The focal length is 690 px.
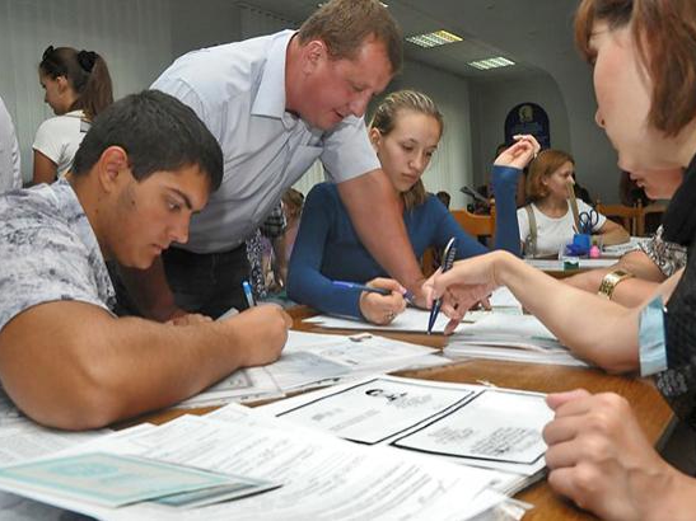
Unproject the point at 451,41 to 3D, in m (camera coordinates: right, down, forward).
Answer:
(1.15, -2.45, 7.69)

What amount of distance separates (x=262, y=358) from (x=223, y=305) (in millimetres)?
886

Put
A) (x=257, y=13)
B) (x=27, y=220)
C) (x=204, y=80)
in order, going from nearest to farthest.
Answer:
1. (x=27, y=220)
2. (x=204, y=80)
3. (x=257, y=13)

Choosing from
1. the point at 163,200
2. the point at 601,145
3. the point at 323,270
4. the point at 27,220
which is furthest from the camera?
the point at 601,145

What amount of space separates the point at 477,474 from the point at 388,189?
131 cm

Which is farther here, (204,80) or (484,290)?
(204,80)

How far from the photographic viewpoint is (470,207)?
289 inches

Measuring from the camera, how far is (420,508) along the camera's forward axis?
20.5 inches

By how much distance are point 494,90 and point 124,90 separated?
20.9 ft

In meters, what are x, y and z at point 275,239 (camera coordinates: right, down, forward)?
(-0.34, -0.10, 3.26)

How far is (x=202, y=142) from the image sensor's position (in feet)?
3.61

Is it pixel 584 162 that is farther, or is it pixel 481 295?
pixel 584 162

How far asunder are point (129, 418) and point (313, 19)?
1.14 meters

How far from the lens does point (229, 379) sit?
971 mm

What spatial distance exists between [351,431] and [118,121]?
0.65m

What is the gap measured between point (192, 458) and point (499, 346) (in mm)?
653

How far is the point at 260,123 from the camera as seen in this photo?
1.67 metres

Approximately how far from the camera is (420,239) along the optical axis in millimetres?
2117

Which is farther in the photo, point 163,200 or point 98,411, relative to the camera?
point 163,200

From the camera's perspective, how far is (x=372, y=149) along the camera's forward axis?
185 cm

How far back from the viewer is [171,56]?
5.31 metres

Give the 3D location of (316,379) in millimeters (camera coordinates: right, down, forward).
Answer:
(-44, 164, 956)

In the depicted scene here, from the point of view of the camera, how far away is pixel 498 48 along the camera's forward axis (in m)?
7.65
